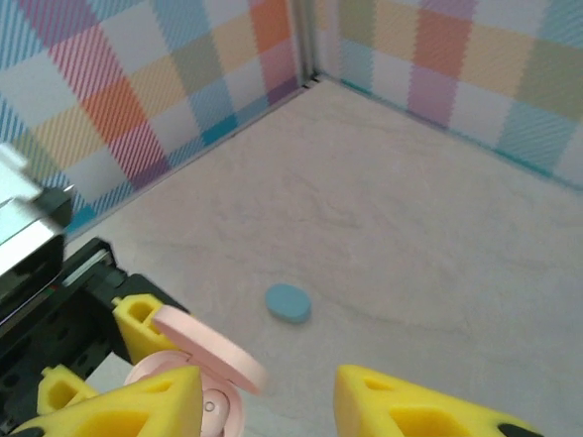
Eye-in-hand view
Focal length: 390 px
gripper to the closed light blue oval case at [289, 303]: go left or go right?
Right.

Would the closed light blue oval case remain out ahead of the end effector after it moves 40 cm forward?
No.

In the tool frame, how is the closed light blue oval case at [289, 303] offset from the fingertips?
3.2 cm to the right, 21.4 cm down, 33.2 cm forward.

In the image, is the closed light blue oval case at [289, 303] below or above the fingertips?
Above.

